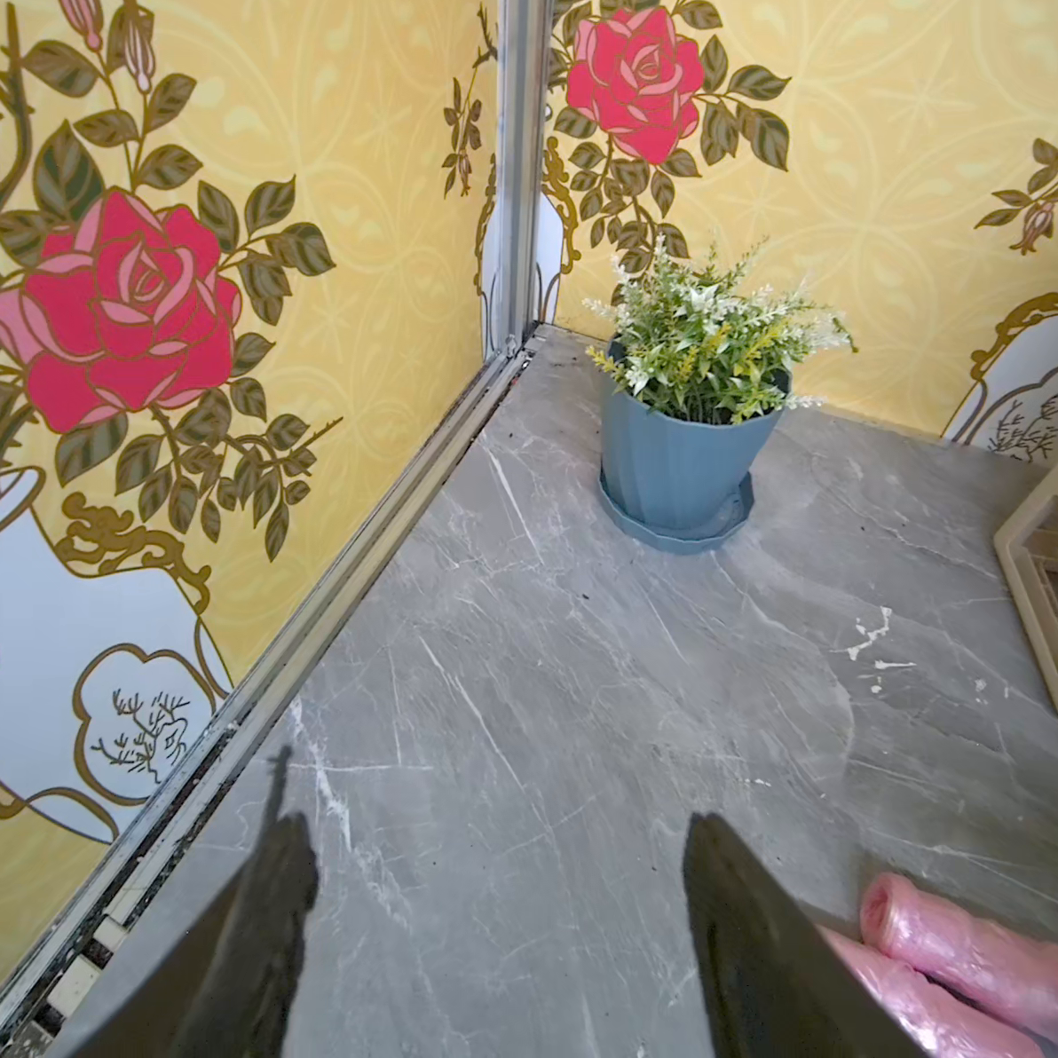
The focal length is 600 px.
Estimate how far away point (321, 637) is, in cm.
44.5
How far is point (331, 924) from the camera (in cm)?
32.5
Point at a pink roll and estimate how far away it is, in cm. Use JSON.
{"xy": [1022, 978], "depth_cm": 28.5}
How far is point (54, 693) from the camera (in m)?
0.314
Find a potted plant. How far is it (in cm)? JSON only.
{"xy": [708, 345], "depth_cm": 37.2}
